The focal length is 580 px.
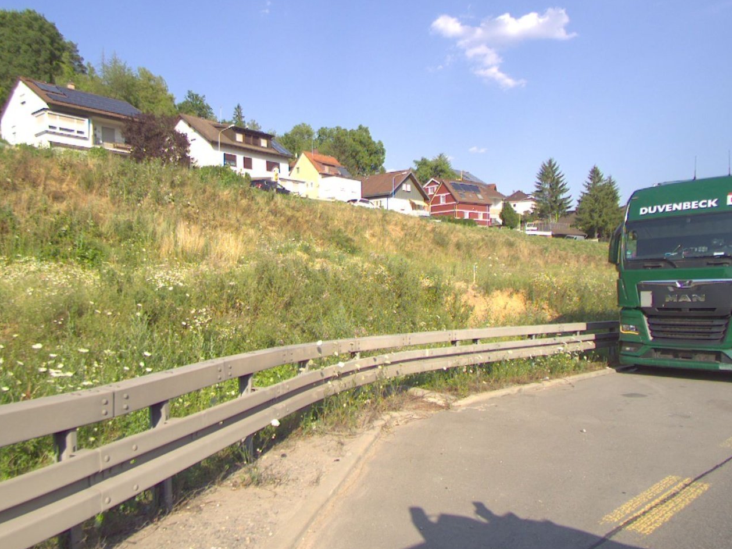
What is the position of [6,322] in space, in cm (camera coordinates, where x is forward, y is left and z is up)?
(711, 479, -61)

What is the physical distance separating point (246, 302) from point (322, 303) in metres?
1.57

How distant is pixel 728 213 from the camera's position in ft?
37.2

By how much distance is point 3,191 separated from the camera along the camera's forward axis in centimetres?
2001

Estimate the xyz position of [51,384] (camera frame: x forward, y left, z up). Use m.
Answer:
(5.50, 3.21, -1.08)

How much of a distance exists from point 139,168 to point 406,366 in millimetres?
23080

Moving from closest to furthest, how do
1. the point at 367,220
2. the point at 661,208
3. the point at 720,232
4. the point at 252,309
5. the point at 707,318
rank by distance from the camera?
the point at 252,309
the point at 707,318
the point at 661,208
the point at 720,232
the point at 367,220

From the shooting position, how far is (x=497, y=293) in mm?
22067

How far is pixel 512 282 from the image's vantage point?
23.1 metres

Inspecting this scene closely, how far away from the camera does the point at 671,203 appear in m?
12.0

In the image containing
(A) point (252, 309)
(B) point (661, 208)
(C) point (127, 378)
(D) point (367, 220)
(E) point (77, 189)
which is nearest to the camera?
(C) point (127, 378)

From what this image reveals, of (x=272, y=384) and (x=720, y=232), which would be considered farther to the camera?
(x=720, y=232)

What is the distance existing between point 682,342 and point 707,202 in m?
2.50

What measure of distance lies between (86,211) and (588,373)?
18520 mm

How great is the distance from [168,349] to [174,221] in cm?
1751

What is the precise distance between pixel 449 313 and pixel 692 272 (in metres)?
5.43

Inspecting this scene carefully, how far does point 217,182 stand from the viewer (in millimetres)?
31839

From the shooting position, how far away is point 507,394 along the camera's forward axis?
9.01m

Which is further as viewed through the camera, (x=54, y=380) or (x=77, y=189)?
(x=77, y=189)

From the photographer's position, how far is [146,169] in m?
27.6

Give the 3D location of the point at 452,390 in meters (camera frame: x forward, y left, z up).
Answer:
(8.79, -1.25, -1.66)

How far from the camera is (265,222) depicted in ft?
104

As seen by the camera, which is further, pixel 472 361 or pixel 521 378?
pixel 521 378
